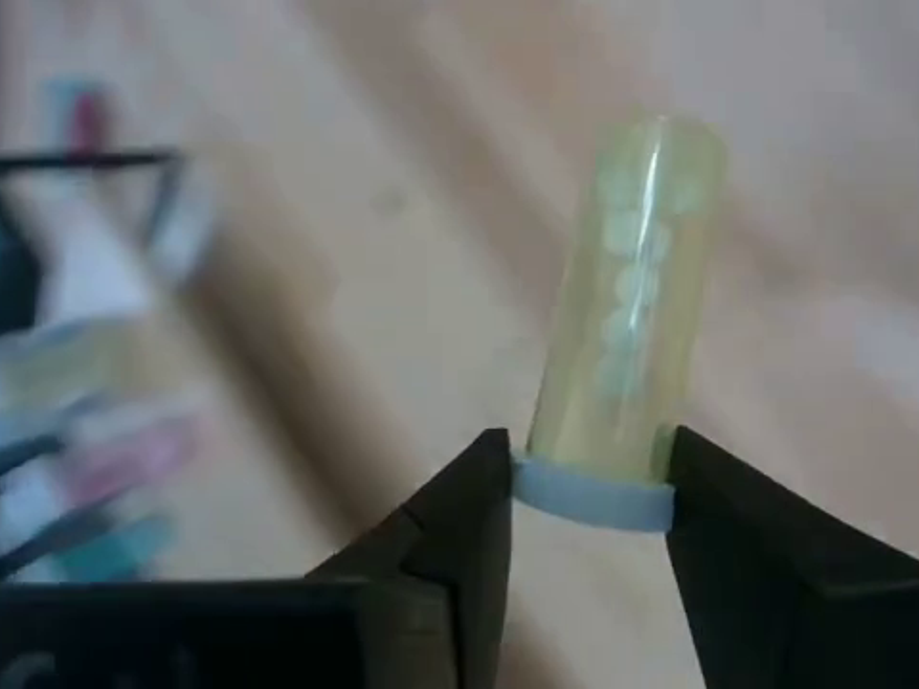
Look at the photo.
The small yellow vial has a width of 23 mm.
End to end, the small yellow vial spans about 64 mm.
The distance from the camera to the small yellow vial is 93 mm.
